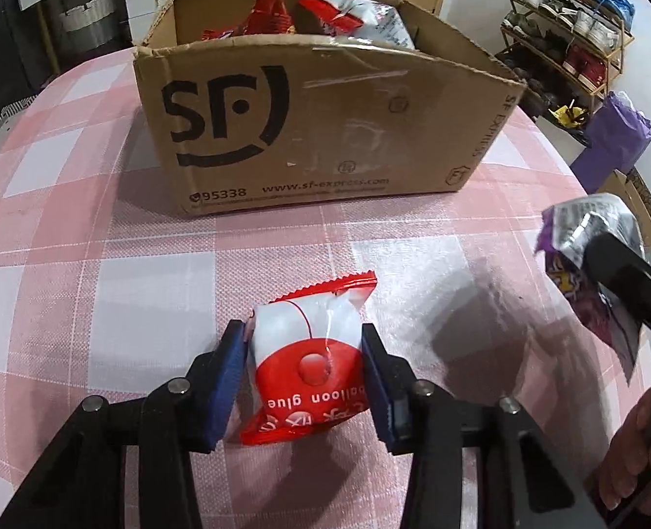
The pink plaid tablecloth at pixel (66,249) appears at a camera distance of 156mm.
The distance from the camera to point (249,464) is 121mm.
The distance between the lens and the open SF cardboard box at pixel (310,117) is 136mm.
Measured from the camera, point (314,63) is 109mm away.
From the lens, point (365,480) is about 124mm away.
